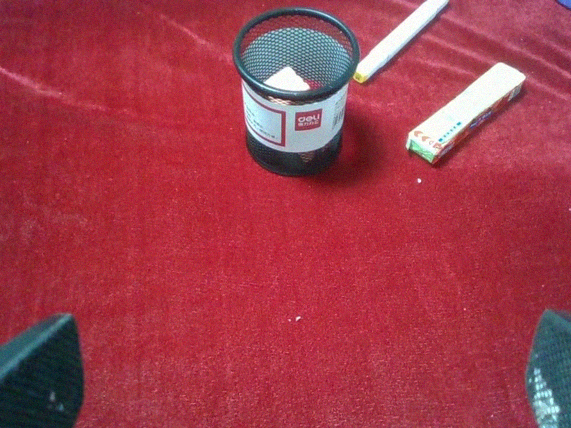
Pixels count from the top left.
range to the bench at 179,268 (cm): 40
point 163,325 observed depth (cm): 37
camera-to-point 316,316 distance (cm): 38
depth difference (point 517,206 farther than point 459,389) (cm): 7
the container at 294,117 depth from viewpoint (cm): 38
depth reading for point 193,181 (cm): 44
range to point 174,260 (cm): 40
